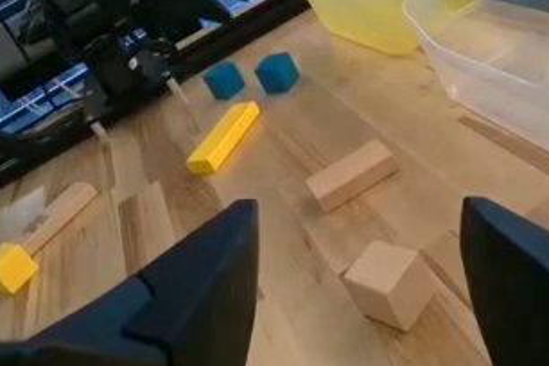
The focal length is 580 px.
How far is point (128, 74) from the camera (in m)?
0.723
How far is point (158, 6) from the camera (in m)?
0.514
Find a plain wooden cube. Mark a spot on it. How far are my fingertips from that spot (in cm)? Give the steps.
Where the fingertips would meet: pixel (366, 220), depth: about 10.9 cm
Plain wooden cube: pixel (392, 282), depth: about 28.6 cm
Forward = object depth - fingertip depth = 28.6 - 10.9 = 17.7 cm
Right of the fingertips: about 3.0 cm
Down from the fingertips: about 6.1 cm
Straight-line distance = sqrt(forward^2 + right^2 + down^2) = sqrt(17.7^2 + 3.0^2 + 6.1^2) = 19.0 cm
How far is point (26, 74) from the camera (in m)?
1.045
